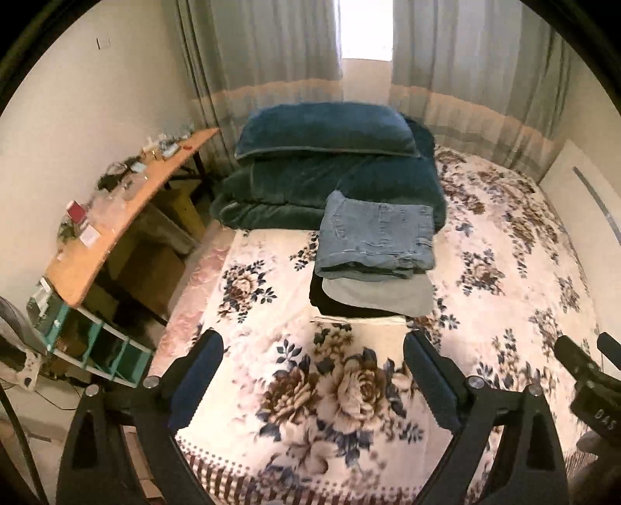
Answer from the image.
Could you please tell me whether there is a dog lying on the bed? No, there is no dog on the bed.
Please tell me the depth of the folded blue denim pants at (377, 237) as seen from the camera. Use a full sentence. The camera depth at the folded blue denim pants at (377, 237) is 44.8 centimeters.
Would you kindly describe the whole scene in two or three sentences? This is a bedroom seen from above, with a large bed covered in a cream floral spread and a stack of folded clothes resting on it. Dark teal bedding is piled at the far end of the bed, in front of grey and beige curtains. A cluttered wooden desk stands against the wall on the left, and black gripper parts show along the bottom and right edges.
Which is farther out, point (154, 117) or the dark teal bedding at (330, 171)? Use a full sentence. As for point (154, 117) and the dark teal bedding at (330, 171), the farther away is point (154, 117).
Are the camera and the floral bedspread at (505, 249) less than 150 centimeters apart? Yep.
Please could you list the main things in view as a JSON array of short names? ["bed", "floral bedspread", "dark teal pillow", "dark teal blanket", "stack of folded clothes", "curtains", "wooden desk", "green shelf", "black gripper parts"]
Using depth, how far is the folded blue denim pants at (377, 237) from point (497, 180)? Use a full sentence. The straight-line distance between the folded blue denim pants at (377, 237) and point (497, 180) is 104.9 centimeters.
